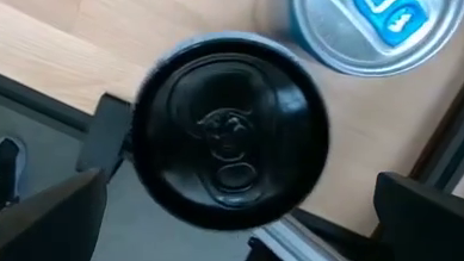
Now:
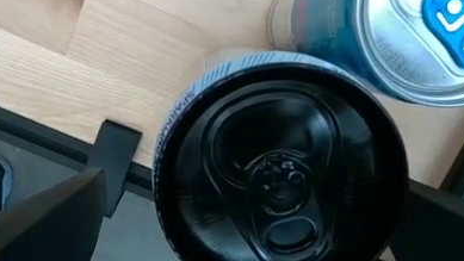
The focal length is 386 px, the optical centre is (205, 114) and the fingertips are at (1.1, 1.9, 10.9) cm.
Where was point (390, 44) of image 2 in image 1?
[325, 24]
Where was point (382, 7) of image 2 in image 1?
out of view
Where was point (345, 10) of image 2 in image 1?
out of view
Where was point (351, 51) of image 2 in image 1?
[294, 30]
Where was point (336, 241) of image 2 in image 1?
[273, 185]
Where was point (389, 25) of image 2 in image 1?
[325, 7]
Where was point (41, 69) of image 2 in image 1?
[47, 46]
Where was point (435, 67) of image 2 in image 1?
[365, 43]
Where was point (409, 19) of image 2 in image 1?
[342, 2]
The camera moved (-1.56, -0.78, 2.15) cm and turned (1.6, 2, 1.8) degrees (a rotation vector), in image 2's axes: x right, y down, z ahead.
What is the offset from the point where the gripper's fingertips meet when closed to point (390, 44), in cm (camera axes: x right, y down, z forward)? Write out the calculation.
In image 1: (325, 24)
Lens distortion: small
With the camera's turn undone = (325, 24) rotated by (-1.6, -2, -1.8) degrees = (307, 33)
Disparity in x = 307 - 390 = -83 px
Pixels from centre = 307 - 205 = 102 px
Depth = (focal length * move right - pixels from centre * move ahead) / disparity = (386 * (-1.56) - 102 * 2.15) / (-83) = (-602.16 - 219.3) / (-83) = -821.46 / (-83) = 9.9 cm
Right of the camera = (x - centre x) * depth / focal length = (390 - 205) * 9.9 / 386 = 4.7 cm
Down from the camera = (y - centre y) * depth / focal length = (44 - 114) * 9.9 / 386 = -1.8 cm
From the fingertips = (right, down, depth) - fingertips = (4.7, -1.8, 9.9) - (1.1, 1.9, 10.9) = (3.6, -3.7, -1.0) cm
Between the fingers? no
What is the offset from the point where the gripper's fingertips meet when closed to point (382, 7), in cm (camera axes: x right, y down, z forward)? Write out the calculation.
In image 1: out of view, so can't triangulate
Estimated depth: about 9.7 cm
Right of the camera = (x - centre x) * depth / focal length = (382 - 205) * 9.7 / 386 = 4.4 cm
Down from the camera = (y - centre y) * depth / focal length = (7 - 114) * 9.7 / 386 = -2.7 cm
From the fingertips = (right, down, depth) - fingertips = (4.4, -2.7, 9.7) - (1.1, 1.9, 10.9) = (3.3, -4.6, -1.2) cm
Between the fingers? no
